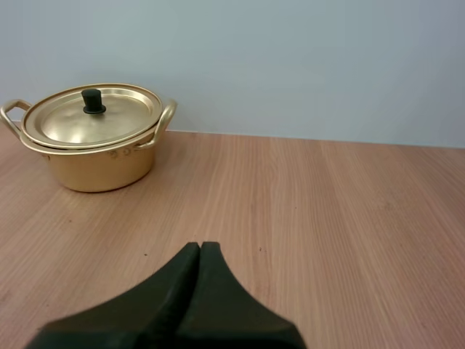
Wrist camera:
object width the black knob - 2.0 cm
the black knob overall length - 3.0 cm
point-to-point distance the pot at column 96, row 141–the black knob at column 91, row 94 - 7.2 cm
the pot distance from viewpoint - 31.2 cm
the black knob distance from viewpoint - 34.3 cm
